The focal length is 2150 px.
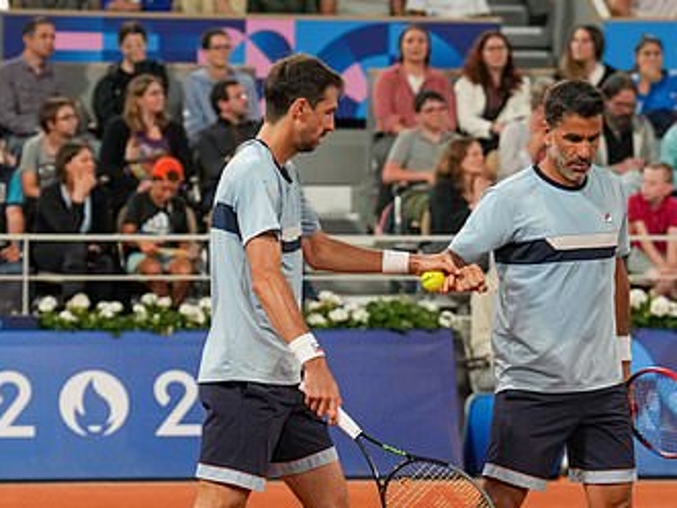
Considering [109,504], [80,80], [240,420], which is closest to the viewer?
[240,420]

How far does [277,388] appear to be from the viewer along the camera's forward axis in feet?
25.4

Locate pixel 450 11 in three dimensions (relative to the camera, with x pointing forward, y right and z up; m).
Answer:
(21.66, 1.12, 2.43)

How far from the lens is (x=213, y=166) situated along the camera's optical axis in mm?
18227

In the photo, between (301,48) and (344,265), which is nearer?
(344,265)

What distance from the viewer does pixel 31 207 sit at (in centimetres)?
1750

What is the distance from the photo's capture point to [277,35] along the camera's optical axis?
2091cm

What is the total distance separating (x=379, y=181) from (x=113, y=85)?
8.29 ft

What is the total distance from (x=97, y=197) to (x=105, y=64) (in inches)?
115

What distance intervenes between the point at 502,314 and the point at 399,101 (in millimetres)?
10969

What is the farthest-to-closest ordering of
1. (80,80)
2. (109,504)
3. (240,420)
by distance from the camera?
(80,80) > (109,504) > (240,420)

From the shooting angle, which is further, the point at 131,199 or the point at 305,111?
the point at 131,199

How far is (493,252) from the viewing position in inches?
338

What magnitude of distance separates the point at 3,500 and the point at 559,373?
7.73 meters

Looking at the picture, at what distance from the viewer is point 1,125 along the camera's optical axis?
1895cm

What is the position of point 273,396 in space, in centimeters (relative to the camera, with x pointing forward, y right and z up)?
(771, -24, -51)

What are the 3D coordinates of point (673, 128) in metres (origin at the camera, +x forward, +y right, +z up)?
(19.18, 2.96, 1.11)

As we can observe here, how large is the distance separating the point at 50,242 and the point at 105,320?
0.79m

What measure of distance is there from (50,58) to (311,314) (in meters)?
3.99

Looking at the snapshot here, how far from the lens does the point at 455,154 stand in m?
17.5

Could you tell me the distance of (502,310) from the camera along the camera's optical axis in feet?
28.3

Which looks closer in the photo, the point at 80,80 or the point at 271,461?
the point at 271,461

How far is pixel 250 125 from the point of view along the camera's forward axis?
730 inches
